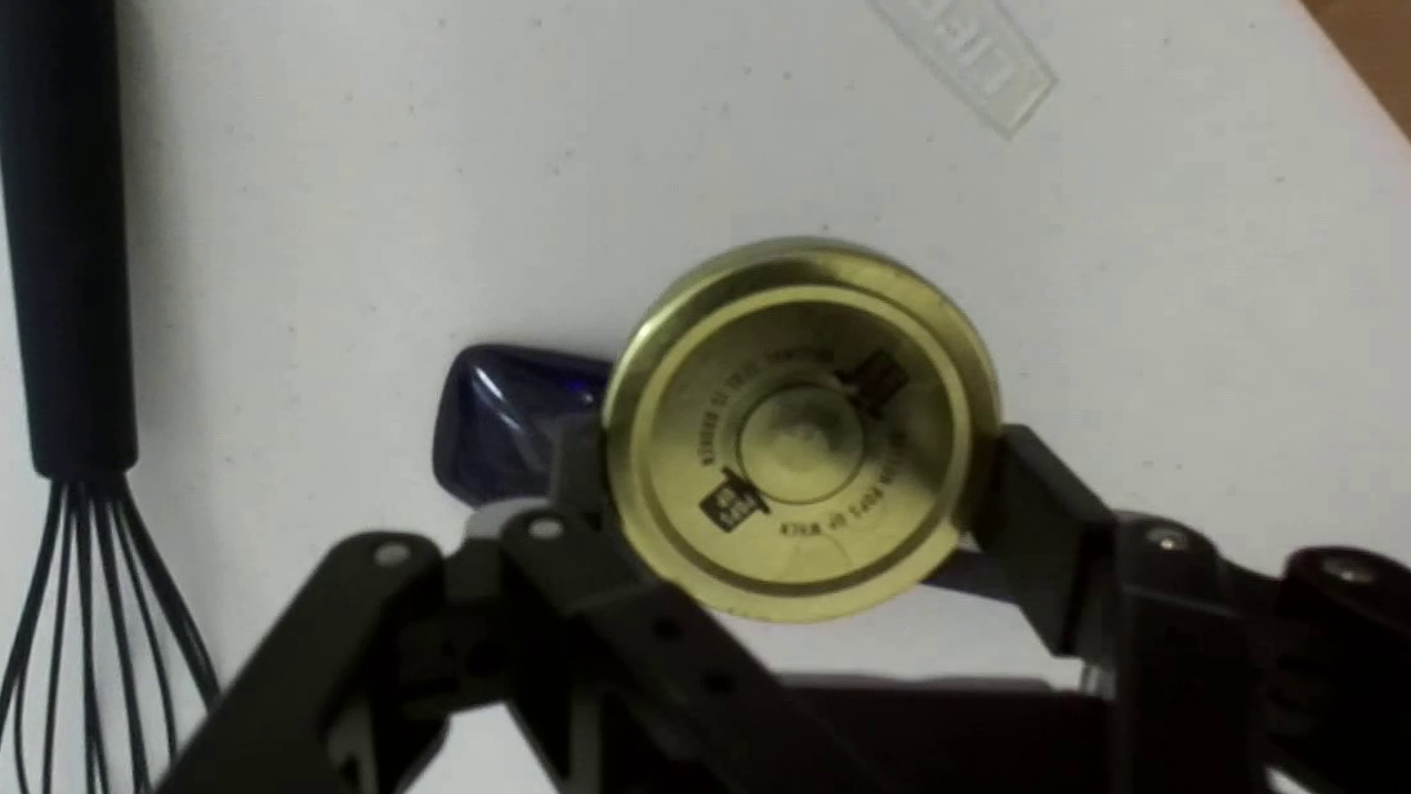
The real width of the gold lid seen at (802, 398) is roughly 6.6 cm.
